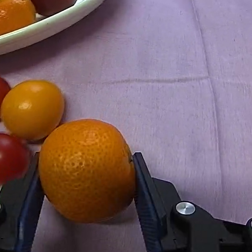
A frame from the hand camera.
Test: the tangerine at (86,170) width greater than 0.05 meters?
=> no
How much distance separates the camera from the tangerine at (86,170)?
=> Close to 0.091 meters.
